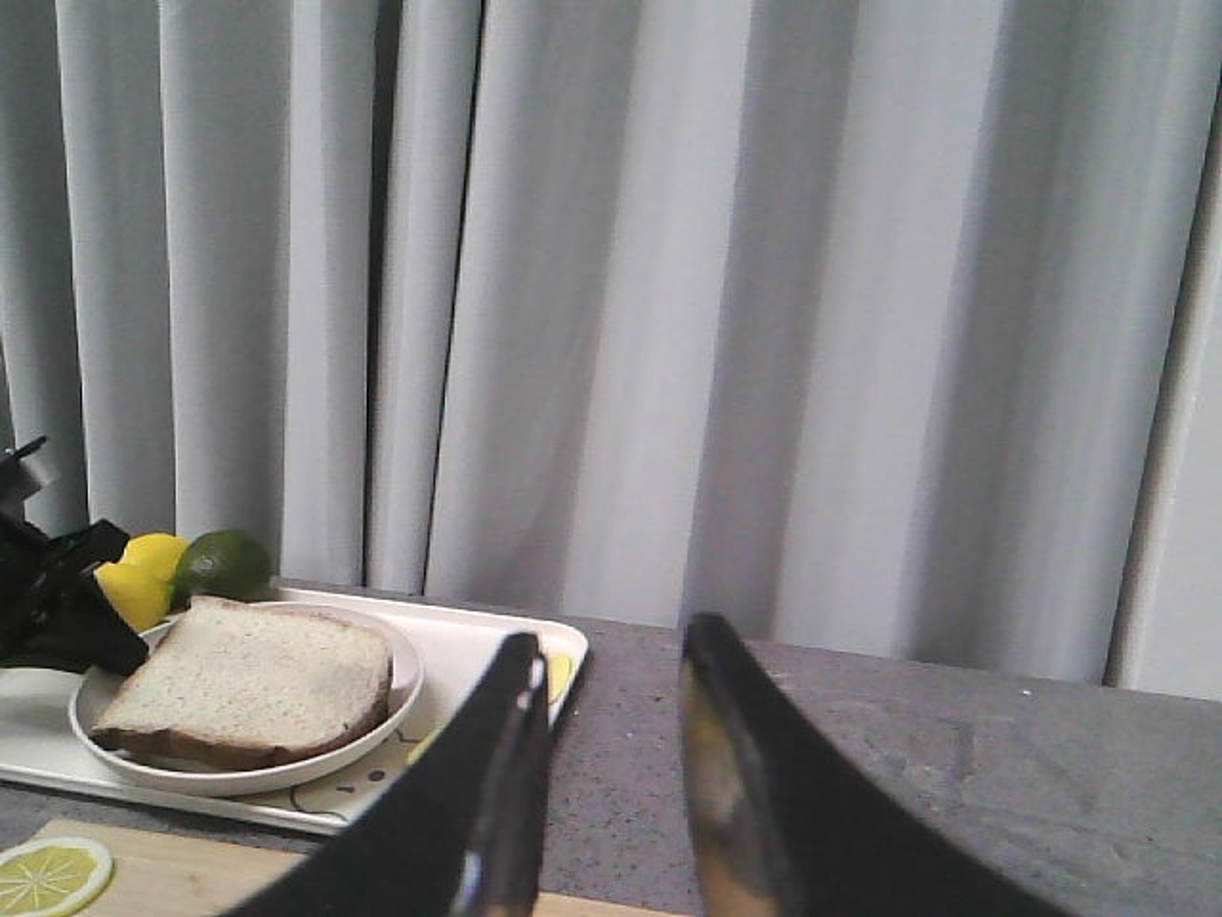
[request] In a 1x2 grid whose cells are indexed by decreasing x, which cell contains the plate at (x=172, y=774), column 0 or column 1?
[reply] column 1
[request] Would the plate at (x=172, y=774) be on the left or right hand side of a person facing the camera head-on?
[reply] right
